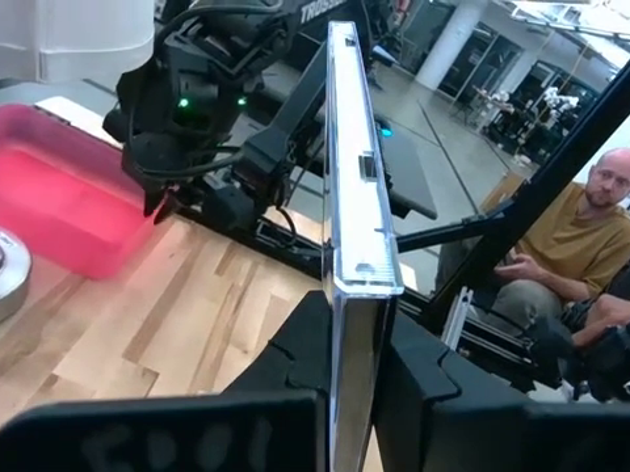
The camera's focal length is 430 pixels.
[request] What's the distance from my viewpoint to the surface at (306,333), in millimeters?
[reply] about 80 mm
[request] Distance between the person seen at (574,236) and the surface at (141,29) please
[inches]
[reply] about 75.8 in
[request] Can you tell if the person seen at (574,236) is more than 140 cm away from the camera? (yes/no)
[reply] yes
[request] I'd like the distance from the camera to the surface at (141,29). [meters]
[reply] about 0.254 m
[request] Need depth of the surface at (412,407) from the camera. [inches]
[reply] about 2.5 in
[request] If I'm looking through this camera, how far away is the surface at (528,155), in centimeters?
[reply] about 499.6 cm
